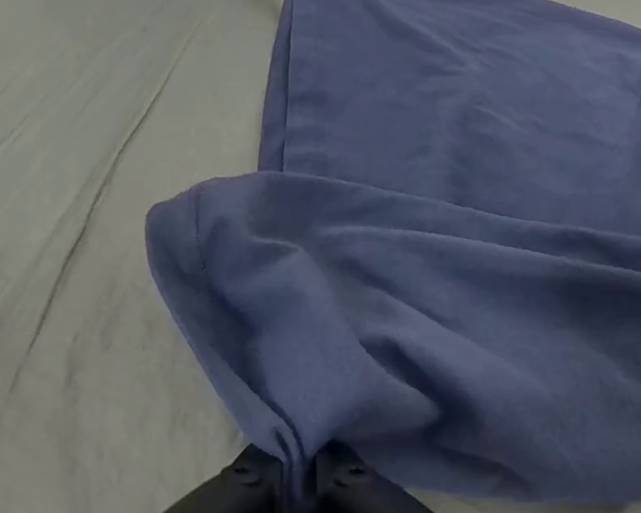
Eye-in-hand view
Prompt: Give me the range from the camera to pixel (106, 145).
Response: 21.3 cm

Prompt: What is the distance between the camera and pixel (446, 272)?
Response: 17.3 cm

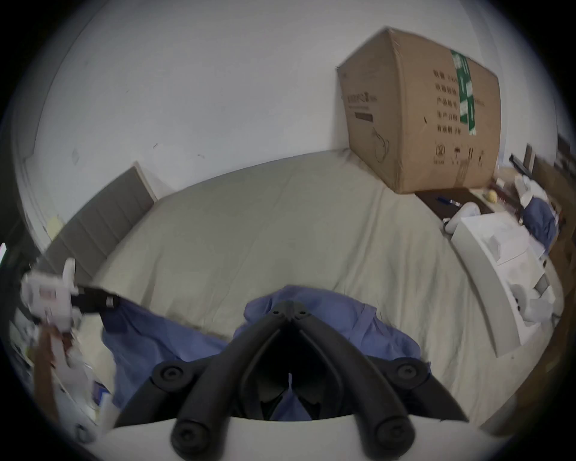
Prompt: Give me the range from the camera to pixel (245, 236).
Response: 44.6 cm

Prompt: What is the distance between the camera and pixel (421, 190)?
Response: 42.3 cm

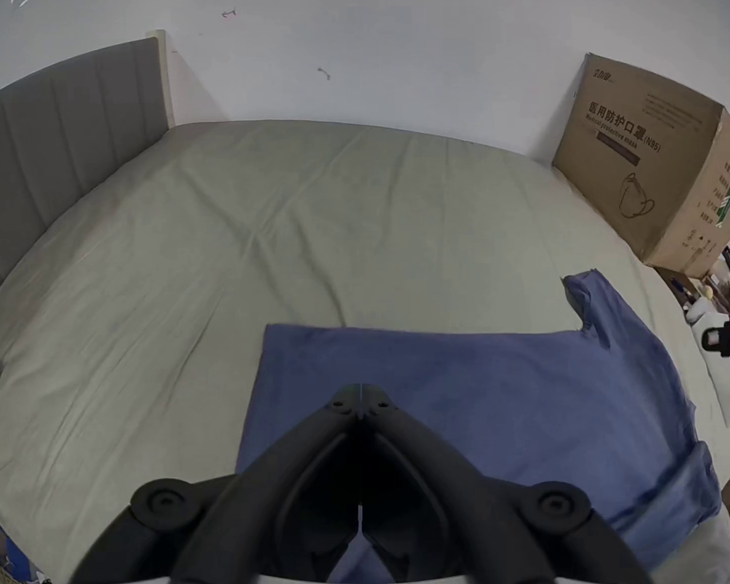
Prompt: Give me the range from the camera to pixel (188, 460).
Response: 19.8 cm

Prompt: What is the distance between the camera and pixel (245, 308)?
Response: 31.7 cm

